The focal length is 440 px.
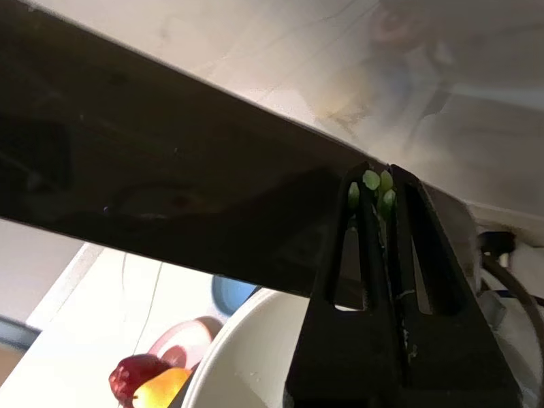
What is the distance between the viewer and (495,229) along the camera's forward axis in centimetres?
44.8

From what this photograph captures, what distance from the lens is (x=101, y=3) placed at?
1.671ft

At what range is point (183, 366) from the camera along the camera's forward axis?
0.674 m

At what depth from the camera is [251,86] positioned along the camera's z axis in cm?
46.6

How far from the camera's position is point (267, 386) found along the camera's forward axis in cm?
40.6

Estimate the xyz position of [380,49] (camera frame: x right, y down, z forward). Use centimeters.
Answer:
(7.0, -10.1, 27.9)

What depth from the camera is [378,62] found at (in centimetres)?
29.4

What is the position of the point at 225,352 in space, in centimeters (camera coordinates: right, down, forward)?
(-3.8, 12.4, 38.0)

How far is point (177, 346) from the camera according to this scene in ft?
2.322

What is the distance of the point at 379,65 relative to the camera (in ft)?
0.975

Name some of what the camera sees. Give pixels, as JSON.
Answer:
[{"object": "lid", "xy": [105, 176]}]
